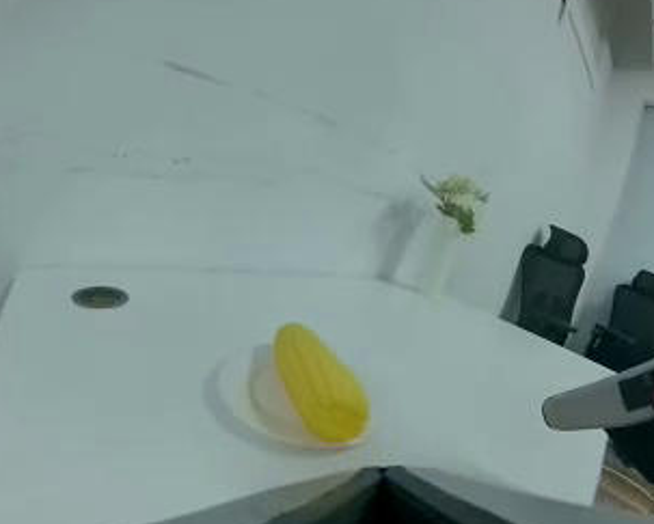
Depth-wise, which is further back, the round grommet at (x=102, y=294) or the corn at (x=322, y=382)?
the round grommet
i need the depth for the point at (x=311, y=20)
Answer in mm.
548 millimetres
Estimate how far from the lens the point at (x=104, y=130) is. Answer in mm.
427 millimetres
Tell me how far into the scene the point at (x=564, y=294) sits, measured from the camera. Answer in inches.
65.7 inches
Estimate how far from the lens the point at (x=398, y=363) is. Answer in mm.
396 millimetres
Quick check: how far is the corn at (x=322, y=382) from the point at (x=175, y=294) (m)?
0.314 metres
